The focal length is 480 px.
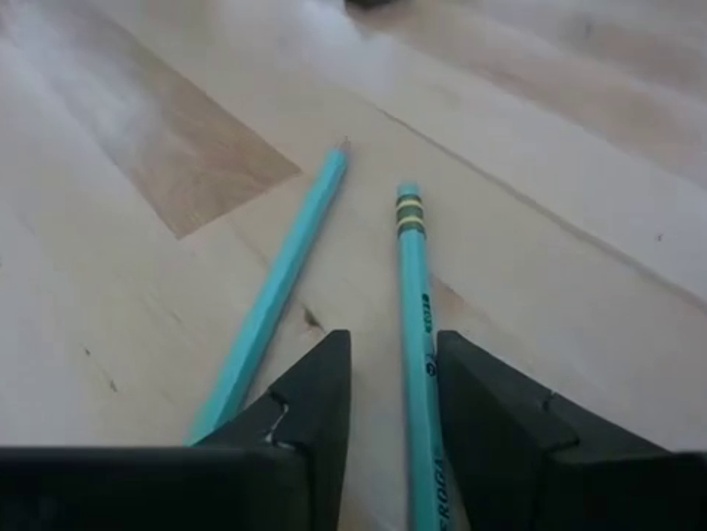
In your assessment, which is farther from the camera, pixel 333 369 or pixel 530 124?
pixel 530 124

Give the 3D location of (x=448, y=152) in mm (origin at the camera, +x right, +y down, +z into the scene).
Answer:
(26, -31, 132)

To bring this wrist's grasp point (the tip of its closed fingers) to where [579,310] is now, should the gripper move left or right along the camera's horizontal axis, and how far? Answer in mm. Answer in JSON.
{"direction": "right", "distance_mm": 38}

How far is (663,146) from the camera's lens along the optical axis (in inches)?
5.20

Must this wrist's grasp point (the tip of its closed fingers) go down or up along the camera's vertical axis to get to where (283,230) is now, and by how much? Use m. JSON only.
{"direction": "up", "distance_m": 0.027}

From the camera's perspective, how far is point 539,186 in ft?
0.404

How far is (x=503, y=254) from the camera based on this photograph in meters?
0.110

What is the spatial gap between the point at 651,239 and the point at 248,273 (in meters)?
0.094

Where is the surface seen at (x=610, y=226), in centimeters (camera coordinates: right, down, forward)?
(6.1, -0.9, 11.5)

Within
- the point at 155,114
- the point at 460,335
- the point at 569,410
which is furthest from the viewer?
the point at 155,114

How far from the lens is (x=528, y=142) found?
13.4 centimetres

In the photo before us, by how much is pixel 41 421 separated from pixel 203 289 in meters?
0.038

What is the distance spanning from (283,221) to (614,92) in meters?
0.112

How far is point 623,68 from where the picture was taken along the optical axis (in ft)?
0.515

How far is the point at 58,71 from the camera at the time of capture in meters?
0.162

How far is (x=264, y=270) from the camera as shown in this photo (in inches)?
4.28

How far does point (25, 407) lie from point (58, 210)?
54 mm

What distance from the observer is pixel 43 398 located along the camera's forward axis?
9.0 cm

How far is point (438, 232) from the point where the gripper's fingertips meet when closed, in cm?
2.9

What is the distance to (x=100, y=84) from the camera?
157mm

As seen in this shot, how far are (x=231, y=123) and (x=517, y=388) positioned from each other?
0.362ft

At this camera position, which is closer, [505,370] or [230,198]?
[505,370]

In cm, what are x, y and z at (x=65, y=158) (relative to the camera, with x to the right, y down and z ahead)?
(-8.1, -3.0, 13.4)

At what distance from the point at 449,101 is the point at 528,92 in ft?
0.082

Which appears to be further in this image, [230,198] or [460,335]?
[230,198]

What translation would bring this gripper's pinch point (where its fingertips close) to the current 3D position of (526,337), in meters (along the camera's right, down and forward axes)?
(0.025, -0.004, -0.012)

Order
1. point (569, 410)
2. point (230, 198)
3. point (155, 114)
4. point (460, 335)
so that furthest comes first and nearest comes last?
point (155, 114) > point (230, 198) > point (460, 335) > point (569, 410)
